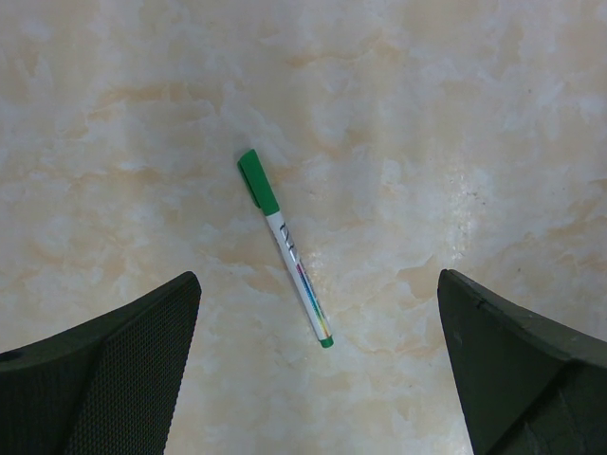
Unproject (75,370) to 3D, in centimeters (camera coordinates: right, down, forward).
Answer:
(-4.1, 2.5, 7.4)

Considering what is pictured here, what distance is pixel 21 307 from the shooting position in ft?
0.898

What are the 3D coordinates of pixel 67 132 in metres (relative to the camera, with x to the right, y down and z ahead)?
(-0.146, -0.059, 0.257)

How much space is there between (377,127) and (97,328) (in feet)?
0.709

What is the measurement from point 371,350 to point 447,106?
17.6 centimetres

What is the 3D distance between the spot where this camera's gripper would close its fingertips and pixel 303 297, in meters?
0.133

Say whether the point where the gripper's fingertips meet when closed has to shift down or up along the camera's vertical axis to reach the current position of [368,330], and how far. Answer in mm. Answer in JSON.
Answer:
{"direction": "down", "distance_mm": 54}

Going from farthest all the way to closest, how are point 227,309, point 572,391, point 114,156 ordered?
point 227,309 > point 114,156 > point 572,391

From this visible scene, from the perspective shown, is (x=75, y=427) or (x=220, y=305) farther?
(x=220, y=305)

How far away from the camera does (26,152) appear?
0.258 metres

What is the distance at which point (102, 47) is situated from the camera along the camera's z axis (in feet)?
0.822

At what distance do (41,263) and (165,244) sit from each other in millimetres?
80

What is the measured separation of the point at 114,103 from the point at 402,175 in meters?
0.189

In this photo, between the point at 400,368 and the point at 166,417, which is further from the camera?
the point at 400,368

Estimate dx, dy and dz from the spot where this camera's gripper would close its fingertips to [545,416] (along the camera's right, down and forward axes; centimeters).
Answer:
(4.1, 1.7, -7.3)

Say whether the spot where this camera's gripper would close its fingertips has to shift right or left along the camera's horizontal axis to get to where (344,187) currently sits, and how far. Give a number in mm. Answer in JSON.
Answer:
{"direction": "right", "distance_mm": 22}

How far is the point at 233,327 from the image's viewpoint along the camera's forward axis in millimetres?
284

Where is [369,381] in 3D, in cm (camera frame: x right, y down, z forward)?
(4.8, 11.2, 29.6)

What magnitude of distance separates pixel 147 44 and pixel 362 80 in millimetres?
134

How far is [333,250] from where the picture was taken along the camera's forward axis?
10.97 inches

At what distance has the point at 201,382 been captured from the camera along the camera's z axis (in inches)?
11.40

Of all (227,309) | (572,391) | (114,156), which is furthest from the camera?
(227,309)

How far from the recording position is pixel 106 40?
0.250 metres

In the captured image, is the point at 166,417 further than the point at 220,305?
No

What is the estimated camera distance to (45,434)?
0.067 m

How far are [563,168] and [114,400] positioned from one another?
30.2 cm

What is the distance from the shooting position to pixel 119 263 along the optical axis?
0.272 m
